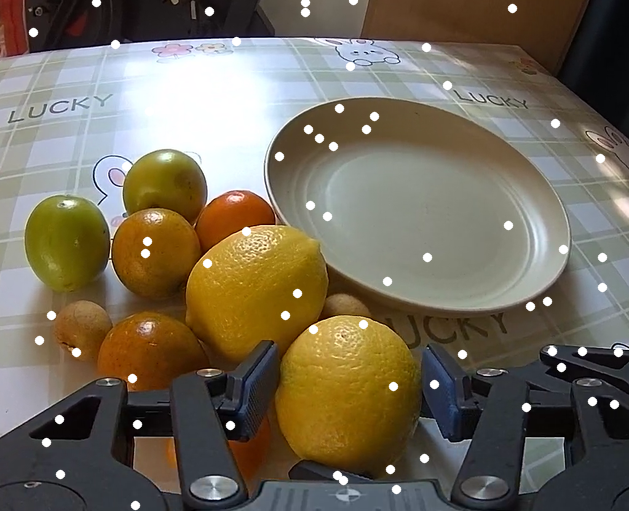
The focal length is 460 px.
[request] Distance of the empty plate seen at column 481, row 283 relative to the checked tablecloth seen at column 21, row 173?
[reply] approximately 29.9 cm
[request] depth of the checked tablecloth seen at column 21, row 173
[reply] approximately 26.0 cm
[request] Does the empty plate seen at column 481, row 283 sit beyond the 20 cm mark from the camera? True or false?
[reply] true
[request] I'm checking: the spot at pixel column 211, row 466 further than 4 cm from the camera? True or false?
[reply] true
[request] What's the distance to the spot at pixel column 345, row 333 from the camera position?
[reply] approximately 14.4 cm
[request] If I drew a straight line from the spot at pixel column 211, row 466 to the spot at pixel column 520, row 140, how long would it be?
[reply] approximately 39.0 cm
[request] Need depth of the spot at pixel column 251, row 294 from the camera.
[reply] approximately 16.9 cm
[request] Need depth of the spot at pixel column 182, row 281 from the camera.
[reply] approximately 20.2 cm
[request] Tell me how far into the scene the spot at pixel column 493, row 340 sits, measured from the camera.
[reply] approximately 22.7 cm
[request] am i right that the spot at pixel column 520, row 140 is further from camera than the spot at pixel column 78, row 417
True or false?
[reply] true
